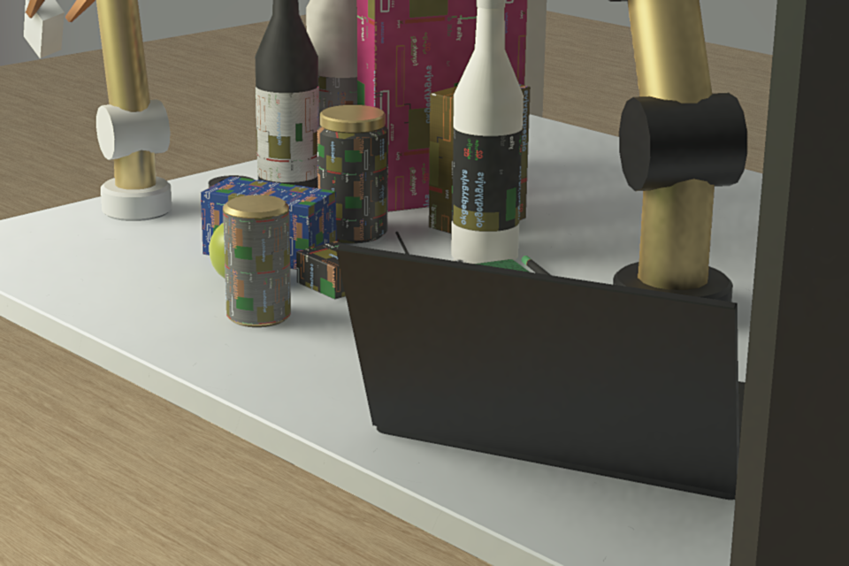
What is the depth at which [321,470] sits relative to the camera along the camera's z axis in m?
1.449

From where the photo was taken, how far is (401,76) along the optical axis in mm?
2011

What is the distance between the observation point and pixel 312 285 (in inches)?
71.00

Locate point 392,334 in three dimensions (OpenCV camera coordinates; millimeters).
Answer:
(-26, 42, 1384)

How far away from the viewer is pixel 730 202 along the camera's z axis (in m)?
2.119

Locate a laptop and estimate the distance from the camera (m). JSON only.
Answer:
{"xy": [549, 369], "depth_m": 1.341}

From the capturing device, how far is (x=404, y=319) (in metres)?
1.367

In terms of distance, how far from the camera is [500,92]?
1823mm

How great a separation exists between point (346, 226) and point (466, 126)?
0.199m

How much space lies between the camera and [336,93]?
206.5 cm

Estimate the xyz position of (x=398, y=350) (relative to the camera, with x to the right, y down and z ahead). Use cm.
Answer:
(-2.2, 5.6, 139.4)

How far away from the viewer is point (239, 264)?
5.508ft

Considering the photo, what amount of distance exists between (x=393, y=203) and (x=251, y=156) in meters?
3.434

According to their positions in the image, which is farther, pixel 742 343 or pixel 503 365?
pixel 742 343

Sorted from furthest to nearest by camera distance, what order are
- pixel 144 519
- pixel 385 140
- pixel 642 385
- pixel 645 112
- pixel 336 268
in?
1. pixel 144 519
2. pixel 385 140
3. pixel 336 268
4. pixel 645 112
5. pixel 642 385

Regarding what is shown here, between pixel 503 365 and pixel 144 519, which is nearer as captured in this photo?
pixel 503 365

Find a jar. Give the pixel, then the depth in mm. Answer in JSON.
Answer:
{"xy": [355, 170], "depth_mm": 1915}

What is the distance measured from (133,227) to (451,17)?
454 millimetres

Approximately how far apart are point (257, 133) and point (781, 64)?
1.121m
